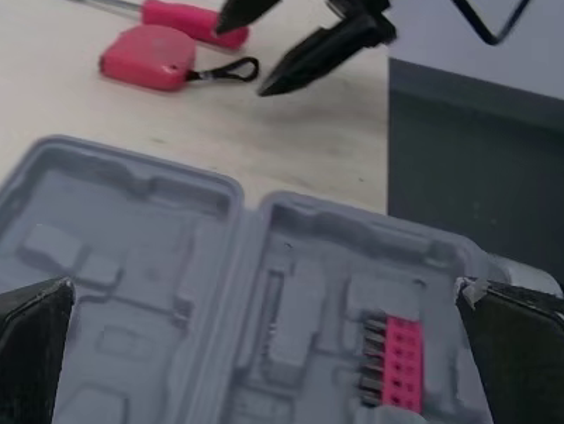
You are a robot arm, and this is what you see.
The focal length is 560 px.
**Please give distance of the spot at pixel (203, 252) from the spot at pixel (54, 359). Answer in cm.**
Roughly 18.3 centimetres

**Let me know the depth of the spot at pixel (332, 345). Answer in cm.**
Roughly 25.0 centimetres

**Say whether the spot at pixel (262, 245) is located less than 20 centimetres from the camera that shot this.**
No

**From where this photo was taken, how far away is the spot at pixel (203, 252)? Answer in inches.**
Roughly 10.6 inches

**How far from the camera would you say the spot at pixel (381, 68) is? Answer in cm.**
Roughly 44.5 centimetres

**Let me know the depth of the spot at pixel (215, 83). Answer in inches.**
Roughly 15.6 inches

